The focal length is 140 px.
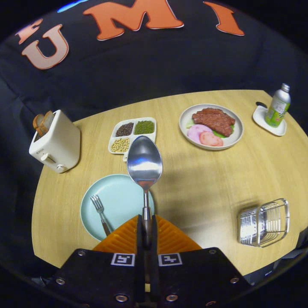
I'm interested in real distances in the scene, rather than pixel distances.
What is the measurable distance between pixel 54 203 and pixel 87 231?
210 millimetres

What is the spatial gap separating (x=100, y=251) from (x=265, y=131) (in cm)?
54.3

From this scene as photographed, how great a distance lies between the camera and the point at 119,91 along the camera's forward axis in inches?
24.33

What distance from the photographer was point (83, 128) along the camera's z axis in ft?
1.998

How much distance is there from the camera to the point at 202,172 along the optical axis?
349mm

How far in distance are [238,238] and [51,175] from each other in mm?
676

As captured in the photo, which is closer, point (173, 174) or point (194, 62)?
point (173, 174)

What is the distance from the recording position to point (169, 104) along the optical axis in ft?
1.852

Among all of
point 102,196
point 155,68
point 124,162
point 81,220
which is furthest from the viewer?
point 155,68

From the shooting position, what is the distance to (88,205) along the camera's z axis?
0.334 meters

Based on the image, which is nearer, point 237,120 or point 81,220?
point 81,220

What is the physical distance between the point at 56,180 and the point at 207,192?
1.706ft

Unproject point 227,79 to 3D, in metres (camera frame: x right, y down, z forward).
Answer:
(0.359, -0.416, 0.521)

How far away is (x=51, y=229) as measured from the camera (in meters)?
0.313

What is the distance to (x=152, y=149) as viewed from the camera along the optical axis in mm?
150

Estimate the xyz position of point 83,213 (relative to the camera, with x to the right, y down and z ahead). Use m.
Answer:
(-0.188, 0.183, 0.311)

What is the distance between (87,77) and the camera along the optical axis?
1.721ft
